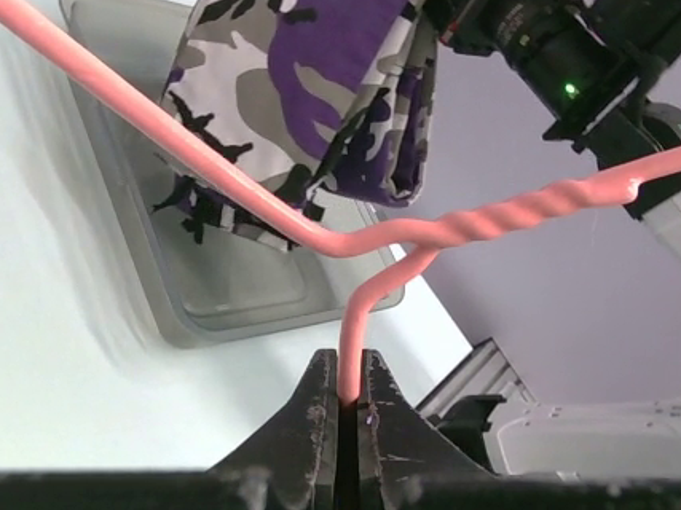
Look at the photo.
range to the spot at column 573, row 305 (inches): 33.5
the spot at column 528, row 270 distance from viewpoint (inches): 34.5
farther target (the spot at column 292, row 416, the spot at column 511, row 156): spot at column 511, row 156
